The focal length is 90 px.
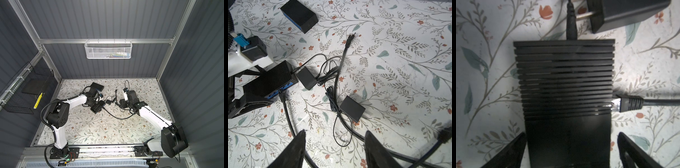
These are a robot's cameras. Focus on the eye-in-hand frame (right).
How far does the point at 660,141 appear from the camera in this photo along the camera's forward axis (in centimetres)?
10.8

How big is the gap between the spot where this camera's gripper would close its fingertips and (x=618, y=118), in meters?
0.055

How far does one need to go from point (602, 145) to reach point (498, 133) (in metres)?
0.100

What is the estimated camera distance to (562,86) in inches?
2.57

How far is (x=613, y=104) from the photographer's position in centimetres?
8.4

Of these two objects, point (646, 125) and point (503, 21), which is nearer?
point (503, 21)

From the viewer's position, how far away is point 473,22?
3.20 inches

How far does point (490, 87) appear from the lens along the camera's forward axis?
9.0 cm

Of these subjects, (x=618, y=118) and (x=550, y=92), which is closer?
(x=550, y=92)

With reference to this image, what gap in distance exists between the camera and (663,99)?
0.087m

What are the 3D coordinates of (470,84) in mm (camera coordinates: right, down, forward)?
(-89, 1, 89)

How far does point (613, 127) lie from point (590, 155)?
0.044 metres

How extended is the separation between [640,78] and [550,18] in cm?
10.3

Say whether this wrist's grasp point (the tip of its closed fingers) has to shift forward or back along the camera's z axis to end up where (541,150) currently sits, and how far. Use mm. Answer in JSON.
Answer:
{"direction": "back", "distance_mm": 21}

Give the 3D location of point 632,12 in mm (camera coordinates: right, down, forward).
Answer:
(45, -47, 64)

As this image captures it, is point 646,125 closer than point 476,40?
No

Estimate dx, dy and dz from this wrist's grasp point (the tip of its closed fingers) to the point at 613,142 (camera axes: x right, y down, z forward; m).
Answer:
(0.049, 0.012, 0.011)

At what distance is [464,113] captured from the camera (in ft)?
0.306

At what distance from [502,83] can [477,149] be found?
0.231 ft

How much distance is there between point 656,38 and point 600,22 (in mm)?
67

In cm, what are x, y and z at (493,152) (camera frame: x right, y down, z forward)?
(-7.7, 6.6, 10.1)

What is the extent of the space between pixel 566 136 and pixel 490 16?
0.361 feet

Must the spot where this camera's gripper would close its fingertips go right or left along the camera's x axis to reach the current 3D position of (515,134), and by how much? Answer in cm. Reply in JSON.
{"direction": "left", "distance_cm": 5.7}

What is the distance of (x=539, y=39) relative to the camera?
85mm

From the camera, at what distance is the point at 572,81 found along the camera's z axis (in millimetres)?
66
